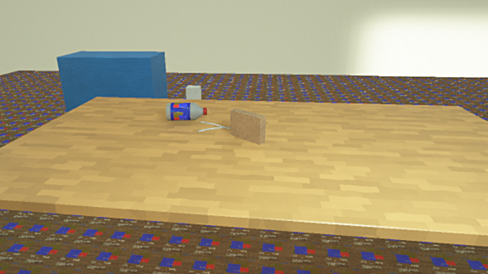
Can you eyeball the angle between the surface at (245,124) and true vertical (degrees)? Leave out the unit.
0

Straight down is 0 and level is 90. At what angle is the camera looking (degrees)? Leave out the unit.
68

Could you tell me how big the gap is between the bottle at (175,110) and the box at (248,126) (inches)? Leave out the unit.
6.6

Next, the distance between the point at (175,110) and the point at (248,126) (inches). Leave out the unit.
12.7

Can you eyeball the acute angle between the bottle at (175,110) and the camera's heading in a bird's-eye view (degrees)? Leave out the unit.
87

